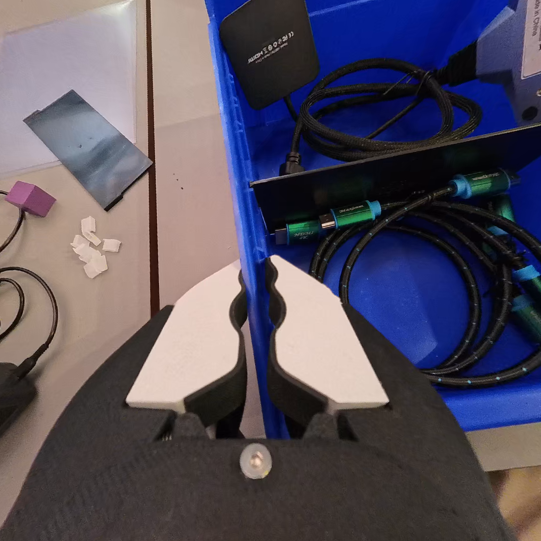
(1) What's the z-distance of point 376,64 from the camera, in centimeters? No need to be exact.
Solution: About 22cm.
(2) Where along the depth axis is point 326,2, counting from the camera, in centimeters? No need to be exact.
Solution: About 20cm.
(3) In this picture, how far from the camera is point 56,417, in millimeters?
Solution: About 201mm.
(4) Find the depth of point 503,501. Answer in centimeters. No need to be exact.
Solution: About 18cm.
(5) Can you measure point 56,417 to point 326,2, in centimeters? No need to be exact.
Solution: About 39cm.
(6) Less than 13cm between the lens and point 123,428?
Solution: Yes.
